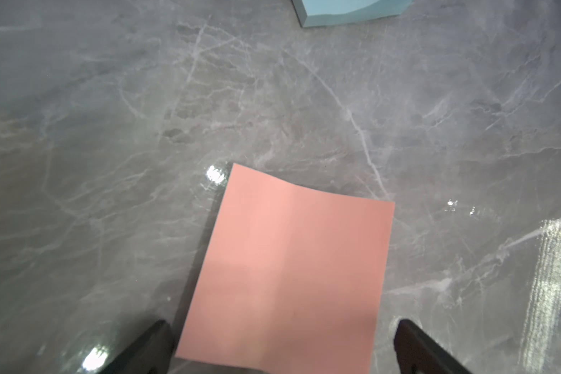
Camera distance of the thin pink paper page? 10.7cm.
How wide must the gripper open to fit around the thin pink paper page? Maybe 8.0cm.
